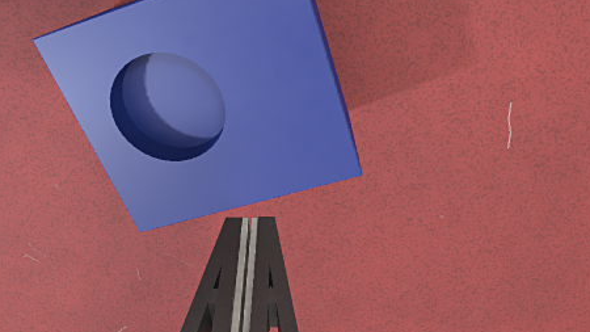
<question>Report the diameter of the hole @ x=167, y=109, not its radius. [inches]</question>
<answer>1.6</answer>
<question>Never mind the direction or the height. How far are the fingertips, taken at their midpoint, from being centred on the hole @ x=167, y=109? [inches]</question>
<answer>1.4</answer>
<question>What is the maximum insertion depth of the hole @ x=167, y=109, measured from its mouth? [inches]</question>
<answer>0.4</answer>
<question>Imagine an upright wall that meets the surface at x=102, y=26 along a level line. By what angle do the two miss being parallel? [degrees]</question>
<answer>90</answer>
